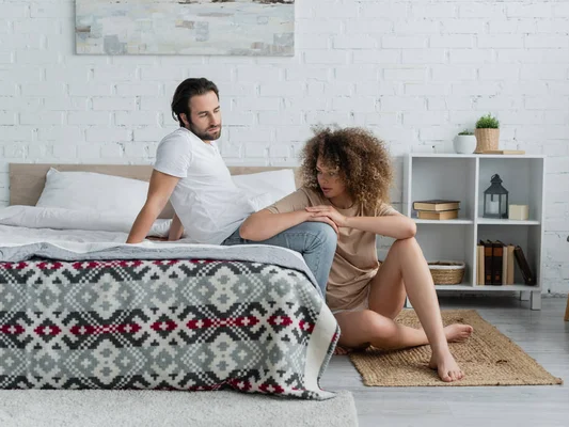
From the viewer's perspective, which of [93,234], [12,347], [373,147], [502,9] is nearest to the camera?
[12,347]

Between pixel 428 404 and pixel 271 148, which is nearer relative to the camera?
pixel 428 404

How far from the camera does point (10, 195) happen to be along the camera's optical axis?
4275 millimetres

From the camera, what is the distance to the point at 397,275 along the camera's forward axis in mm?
2667

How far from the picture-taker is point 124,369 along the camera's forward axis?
2.23 meters

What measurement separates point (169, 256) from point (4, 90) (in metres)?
2.47

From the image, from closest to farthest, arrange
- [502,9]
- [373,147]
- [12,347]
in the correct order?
1. [12,347]
2. [373,147]
3. [502,9]

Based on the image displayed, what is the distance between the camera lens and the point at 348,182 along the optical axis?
265 cm

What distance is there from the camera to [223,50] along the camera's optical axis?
4202mm

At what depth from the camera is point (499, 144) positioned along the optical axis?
424 cm

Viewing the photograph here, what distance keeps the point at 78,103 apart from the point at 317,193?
202 centimetres

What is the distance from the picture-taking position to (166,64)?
13.9 feet

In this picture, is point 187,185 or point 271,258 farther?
point 187,185

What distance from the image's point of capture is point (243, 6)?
417cm

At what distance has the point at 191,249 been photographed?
92.9 inches

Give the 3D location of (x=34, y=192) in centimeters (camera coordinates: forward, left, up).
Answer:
(424, 137, 11)

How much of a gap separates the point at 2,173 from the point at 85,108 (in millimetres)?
590

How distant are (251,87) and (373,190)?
176 cm

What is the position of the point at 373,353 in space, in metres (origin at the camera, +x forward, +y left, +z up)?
(2.95, -0.34, -0.54)

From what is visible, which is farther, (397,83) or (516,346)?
(397,83)

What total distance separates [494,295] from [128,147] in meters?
2.22

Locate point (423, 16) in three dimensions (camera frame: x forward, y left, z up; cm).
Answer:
(420, -76, 108)

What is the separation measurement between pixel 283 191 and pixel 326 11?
106cm
